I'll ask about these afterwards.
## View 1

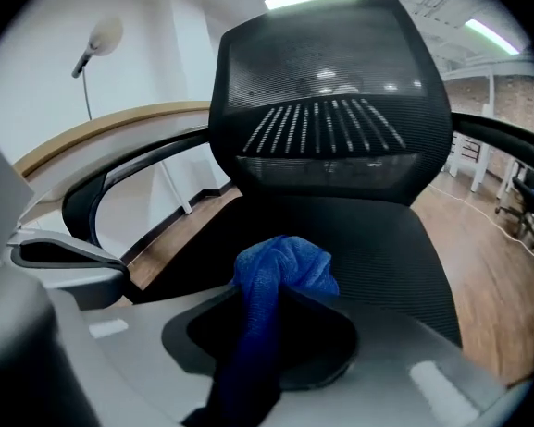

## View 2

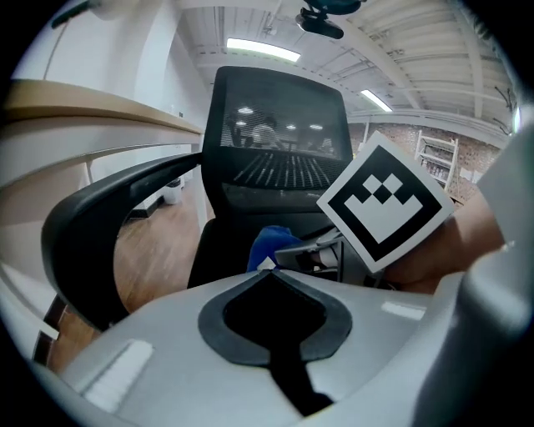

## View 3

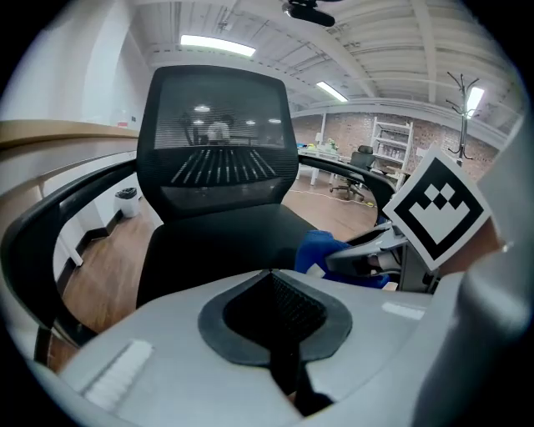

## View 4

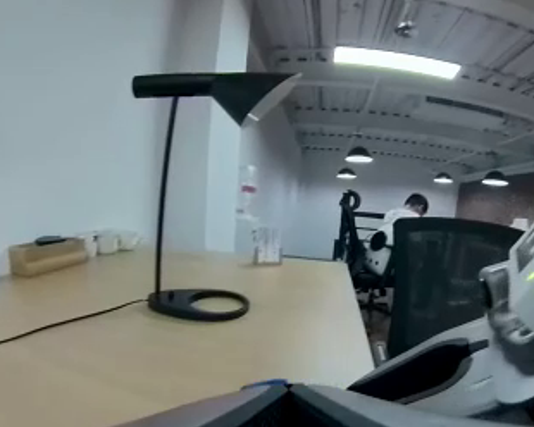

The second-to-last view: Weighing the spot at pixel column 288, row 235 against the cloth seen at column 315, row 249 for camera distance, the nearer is the cloth seen at column 315, row 249.
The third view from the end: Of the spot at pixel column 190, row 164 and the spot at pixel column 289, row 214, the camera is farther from the spot at pixel column 289, row 214.
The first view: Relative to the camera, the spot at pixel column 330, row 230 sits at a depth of 9.8 inches.
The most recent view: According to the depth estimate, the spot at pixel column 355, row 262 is 82.5 inches from the camera.
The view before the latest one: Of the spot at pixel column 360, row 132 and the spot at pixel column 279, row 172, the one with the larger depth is the spot at pixel column 360, row 132.
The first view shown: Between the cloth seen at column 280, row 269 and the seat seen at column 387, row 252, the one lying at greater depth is the seat.
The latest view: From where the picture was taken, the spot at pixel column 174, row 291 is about 21.0 inches away.
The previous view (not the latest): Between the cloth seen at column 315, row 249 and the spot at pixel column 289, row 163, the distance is 13.1 inches.
